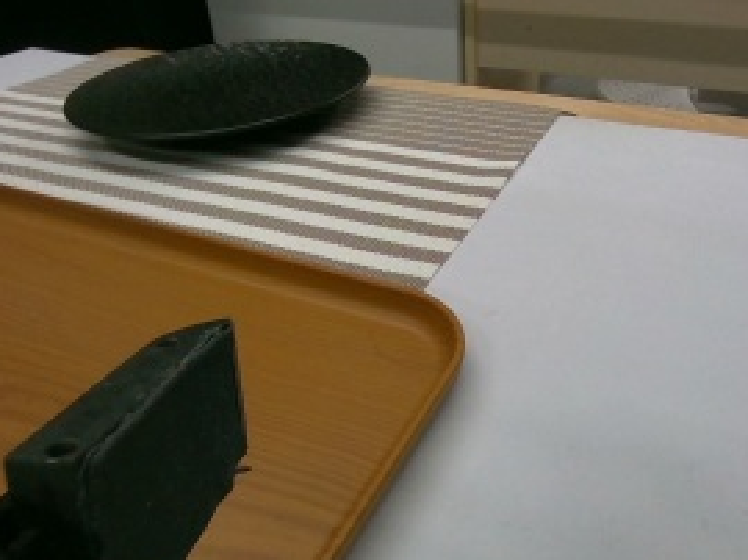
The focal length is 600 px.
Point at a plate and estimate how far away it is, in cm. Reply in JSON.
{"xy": [206, 90], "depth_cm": 45.1}
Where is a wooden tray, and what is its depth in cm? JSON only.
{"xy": [29, 284], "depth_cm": 26.4}
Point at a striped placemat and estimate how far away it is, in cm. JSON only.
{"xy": [361, 192], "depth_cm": 32.9}
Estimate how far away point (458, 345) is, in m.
0.208
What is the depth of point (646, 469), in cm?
18.1
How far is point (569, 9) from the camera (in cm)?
134.2
